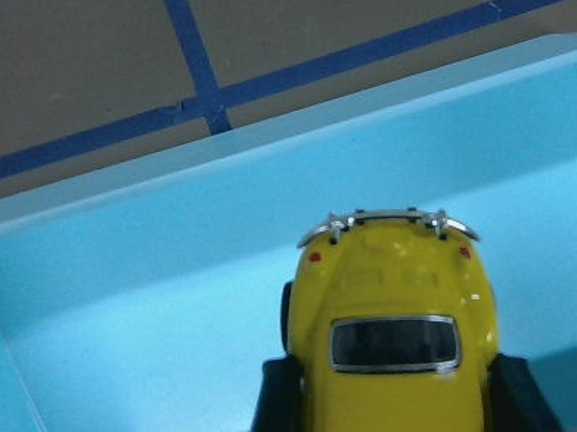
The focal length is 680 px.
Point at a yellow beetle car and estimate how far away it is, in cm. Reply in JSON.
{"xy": [388, 304], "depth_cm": 14.1}
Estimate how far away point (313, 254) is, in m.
0.153
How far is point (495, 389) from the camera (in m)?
0.149
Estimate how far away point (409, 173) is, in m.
0.321
